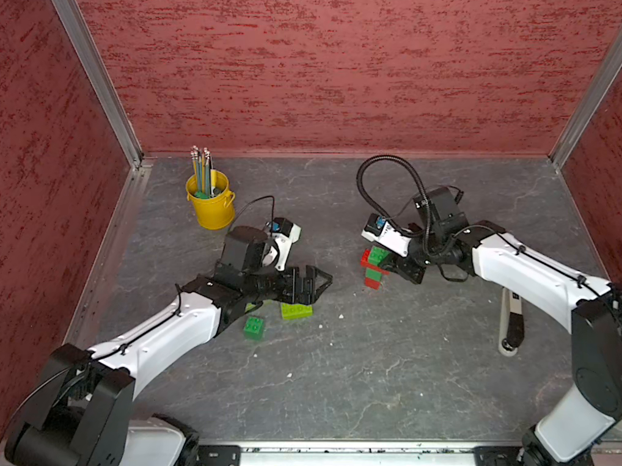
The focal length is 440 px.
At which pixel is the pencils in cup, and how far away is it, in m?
(203, 171), 1.008 m
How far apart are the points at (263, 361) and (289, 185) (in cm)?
46.3
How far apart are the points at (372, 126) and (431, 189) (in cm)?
22.8
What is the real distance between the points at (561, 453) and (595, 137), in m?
0.792
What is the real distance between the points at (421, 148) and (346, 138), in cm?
21.7
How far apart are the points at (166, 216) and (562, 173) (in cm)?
109.1
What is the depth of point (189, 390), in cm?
84.2
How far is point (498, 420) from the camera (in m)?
0.816
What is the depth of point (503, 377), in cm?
86.2
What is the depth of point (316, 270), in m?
0.774
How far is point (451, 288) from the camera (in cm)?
98.3
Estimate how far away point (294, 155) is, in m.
1.264
